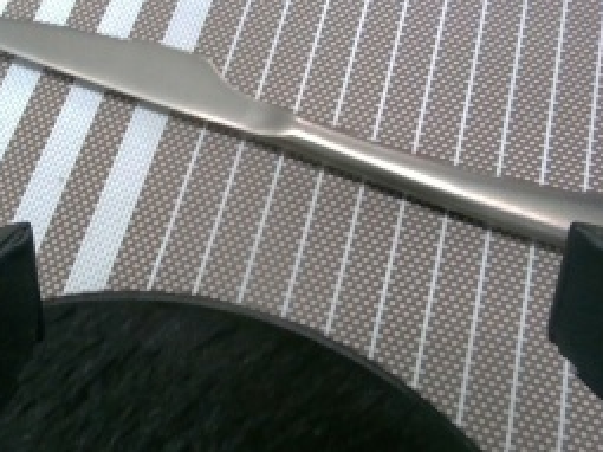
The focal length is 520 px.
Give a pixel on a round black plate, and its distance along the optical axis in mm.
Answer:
(218, 410), 119 mm

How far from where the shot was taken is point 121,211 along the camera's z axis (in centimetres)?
14.7

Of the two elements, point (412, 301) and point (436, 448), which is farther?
point (412, 301)

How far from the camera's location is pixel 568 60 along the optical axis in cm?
17.3

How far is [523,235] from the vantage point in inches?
6.08

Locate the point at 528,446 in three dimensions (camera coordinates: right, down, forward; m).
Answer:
(0.058, 0.056, 0.141)

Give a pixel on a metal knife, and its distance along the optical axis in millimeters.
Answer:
(289,126), 153 millimeters

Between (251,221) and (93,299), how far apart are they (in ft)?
0.168

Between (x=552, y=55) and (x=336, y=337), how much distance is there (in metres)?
0.115

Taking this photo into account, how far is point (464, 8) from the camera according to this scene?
175 millimetres

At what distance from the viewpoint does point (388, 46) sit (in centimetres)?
16.9

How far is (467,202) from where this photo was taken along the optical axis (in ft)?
0.501

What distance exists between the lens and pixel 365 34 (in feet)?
0.555

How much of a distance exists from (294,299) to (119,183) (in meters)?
0.062

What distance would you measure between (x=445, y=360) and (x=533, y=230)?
4.5 cm

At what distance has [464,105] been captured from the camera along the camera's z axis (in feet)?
0.543

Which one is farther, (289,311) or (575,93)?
(575,93)

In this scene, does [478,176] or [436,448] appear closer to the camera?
[436,448]

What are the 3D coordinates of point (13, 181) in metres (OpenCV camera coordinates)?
(-0.087, -0.013, 0.146)
